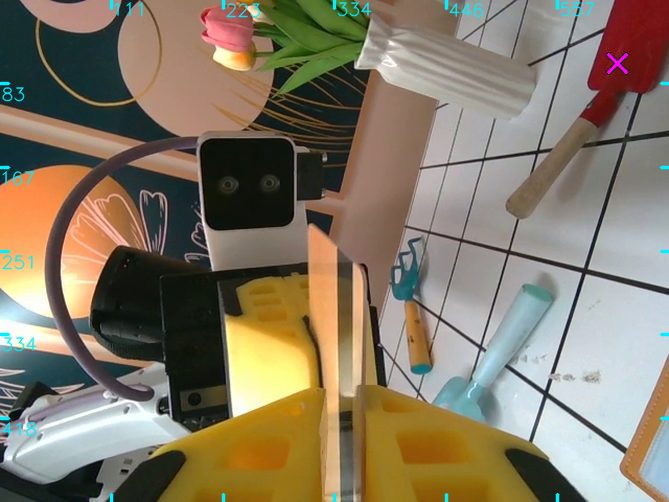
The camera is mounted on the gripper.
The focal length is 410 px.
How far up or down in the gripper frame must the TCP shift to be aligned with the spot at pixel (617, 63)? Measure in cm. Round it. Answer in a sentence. It's 6 cm up.
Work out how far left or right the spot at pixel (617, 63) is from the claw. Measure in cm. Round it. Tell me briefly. From here, 21 cm right.
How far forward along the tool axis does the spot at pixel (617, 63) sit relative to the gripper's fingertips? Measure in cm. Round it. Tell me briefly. Roughly 27 cm.
